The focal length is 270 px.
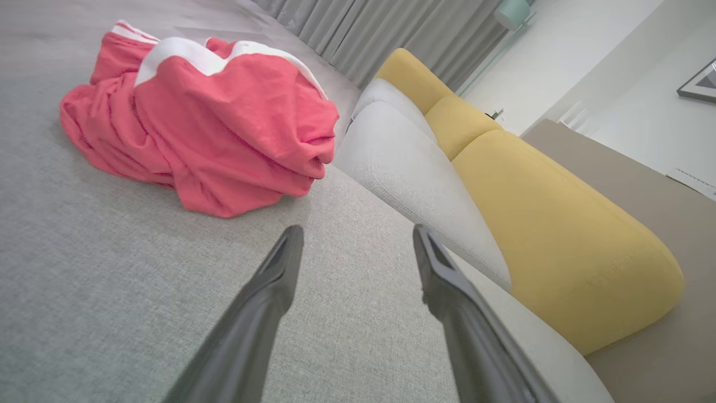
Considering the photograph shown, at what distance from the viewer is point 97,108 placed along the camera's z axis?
0.18 metres

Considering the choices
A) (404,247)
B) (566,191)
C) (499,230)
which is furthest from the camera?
(499,230)

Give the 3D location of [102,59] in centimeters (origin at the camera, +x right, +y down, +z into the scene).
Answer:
(-21.5, -13.0, 21.6)

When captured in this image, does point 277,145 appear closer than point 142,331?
No

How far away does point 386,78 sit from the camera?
2.67 m

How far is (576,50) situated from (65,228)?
2595mm

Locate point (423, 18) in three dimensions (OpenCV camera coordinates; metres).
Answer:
(0.746, -2.247, 3.084)

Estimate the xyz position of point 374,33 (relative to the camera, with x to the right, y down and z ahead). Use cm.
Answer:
(19.1, -213.6, 318.7)

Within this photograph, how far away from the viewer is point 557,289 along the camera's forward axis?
0.73m

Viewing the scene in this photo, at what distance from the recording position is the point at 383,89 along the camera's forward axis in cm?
197.6

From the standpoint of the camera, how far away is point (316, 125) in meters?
0.25

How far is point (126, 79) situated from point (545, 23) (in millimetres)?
3376

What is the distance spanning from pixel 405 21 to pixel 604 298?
135.71 inches

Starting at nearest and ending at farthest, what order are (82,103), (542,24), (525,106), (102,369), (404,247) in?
(102,369)
(82,103)
(404,247)
(525,106)
(542,24)

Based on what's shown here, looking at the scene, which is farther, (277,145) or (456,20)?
(456,20)

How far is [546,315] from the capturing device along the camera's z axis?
746 mm

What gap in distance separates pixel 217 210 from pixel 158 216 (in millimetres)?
39

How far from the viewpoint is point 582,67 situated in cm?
164.3

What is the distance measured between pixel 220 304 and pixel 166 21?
68.32 inches

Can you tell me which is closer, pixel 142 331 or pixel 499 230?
pixel 142 331

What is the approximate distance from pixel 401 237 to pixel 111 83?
34.6cm

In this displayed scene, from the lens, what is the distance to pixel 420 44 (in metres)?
3.23

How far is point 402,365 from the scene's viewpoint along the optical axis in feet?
0.76
